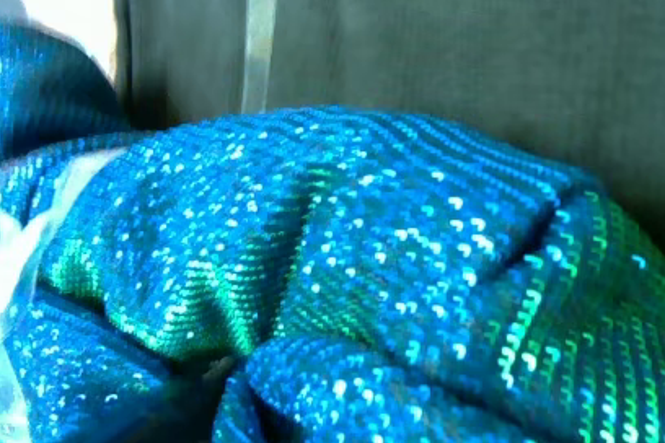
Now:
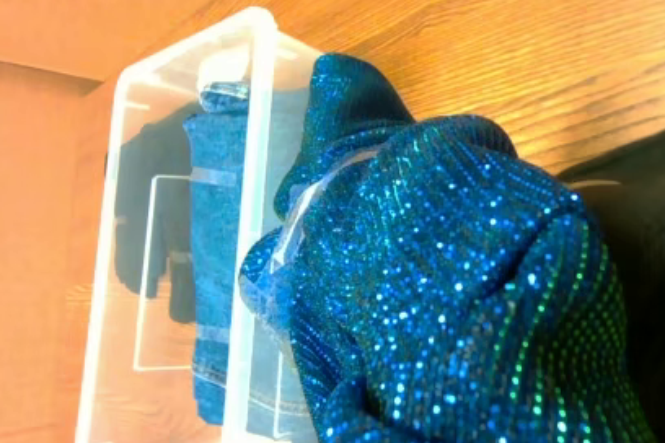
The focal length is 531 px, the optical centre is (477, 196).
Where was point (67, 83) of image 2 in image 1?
out of view
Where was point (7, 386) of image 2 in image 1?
out of view
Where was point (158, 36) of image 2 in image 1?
out of view
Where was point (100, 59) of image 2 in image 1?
out of view
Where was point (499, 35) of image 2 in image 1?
out of view
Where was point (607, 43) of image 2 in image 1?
out of view
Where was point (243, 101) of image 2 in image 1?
out of view
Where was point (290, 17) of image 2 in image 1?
out of view
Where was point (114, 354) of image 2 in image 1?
out of view
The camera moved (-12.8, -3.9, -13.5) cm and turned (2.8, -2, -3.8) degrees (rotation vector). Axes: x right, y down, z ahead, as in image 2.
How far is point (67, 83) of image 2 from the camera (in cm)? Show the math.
Match in image 1: out of view, so can't triangulate
Depth ≈ 100.6 cm
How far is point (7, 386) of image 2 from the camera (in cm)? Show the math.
Match in image 1: out of view, so can't triangulate
Depth ≈ 92.7 cm
